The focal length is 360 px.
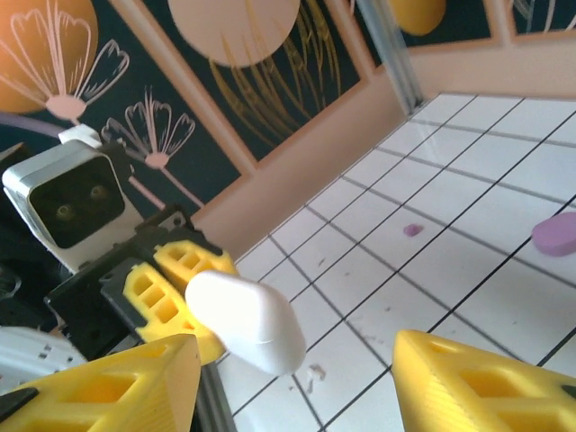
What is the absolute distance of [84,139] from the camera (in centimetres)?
19.5

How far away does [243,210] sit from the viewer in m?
0.79

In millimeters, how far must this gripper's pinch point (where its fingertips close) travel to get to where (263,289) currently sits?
47

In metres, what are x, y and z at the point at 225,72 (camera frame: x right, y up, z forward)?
(-0.121, 0.287, 0.690)

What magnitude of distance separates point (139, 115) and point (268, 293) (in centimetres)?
62.4

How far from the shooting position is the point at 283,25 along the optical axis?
0.70m

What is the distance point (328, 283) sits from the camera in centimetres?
55.7

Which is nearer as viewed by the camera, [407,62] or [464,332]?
[464,332]

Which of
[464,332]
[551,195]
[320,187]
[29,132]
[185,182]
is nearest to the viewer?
[464,332]

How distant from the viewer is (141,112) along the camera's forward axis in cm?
65.4

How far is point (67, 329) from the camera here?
0.19 m

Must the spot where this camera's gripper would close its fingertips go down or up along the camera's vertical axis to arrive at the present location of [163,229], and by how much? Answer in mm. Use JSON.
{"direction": "up", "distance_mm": 29}

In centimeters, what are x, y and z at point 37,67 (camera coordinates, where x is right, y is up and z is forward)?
(-40.7, 24.6, 57.1)

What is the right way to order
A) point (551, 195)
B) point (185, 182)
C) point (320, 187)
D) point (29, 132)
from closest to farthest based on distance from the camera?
point (551, 195) < point (29, 132) < point (185, 182) < point (320, 187)

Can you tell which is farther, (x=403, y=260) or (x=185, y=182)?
(x=185, y=182)

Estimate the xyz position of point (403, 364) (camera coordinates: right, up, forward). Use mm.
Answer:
(28, -34, 84)

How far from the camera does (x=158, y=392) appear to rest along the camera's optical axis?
0.07 meters

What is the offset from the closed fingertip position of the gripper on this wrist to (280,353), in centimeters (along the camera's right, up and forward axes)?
(-0.5, -1.7, 4.3)

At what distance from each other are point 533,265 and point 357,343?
0.736 ft

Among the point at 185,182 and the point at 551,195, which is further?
the point at 185,182

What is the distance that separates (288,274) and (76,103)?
0.47 metres

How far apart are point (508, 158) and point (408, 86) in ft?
1.24

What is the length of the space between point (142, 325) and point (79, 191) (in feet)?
0.23

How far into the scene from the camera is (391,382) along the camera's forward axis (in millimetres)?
394

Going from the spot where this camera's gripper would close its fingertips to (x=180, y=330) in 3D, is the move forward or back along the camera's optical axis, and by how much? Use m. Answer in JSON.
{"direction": "forward", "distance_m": 0.067}

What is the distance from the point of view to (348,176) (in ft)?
2.47

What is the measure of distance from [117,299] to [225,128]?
597 millimetres
